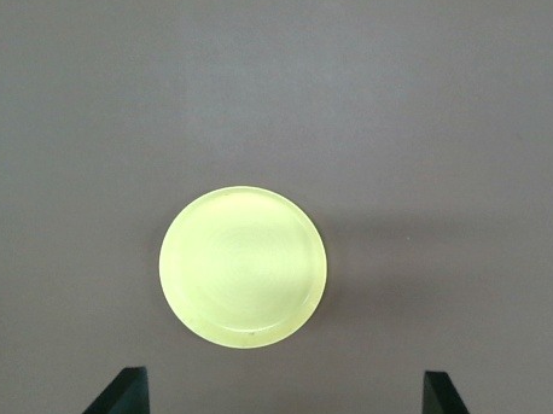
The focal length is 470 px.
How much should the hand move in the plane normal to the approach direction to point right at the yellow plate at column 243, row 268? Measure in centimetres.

7.4 centimetres left, 4.9 centimetres down

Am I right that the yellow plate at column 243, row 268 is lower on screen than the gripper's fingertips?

no

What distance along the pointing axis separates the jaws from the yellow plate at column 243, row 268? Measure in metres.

0.369 metres

